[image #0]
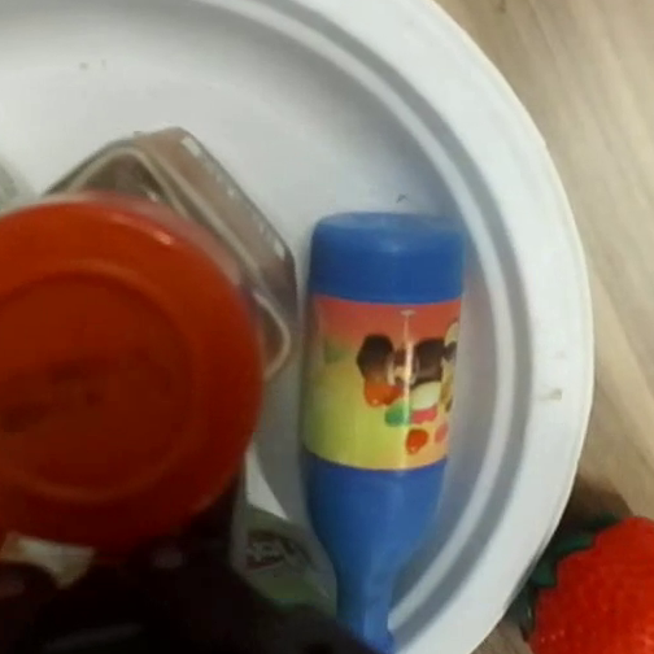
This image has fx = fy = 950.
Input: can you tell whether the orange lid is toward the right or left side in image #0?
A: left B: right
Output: A
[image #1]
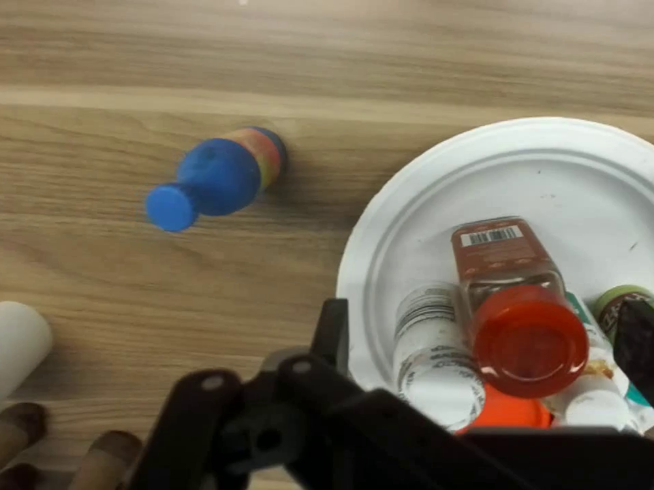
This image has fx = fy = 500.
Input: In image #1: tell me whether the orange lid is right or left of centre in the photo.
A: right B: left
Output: A
